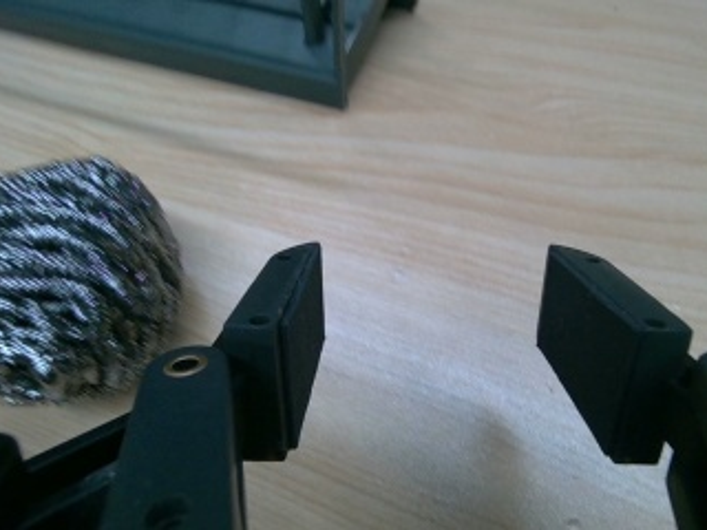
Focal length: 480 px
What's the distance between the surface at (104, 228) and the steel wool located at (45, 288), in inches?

Around 0.7 in.

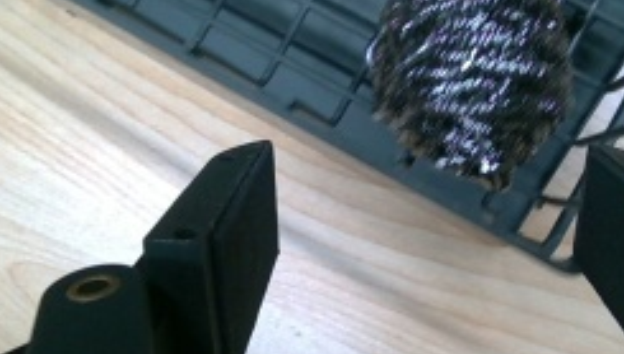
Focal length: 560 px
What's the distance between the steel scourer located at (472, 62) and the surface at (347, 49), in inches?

Around 3.3 in.

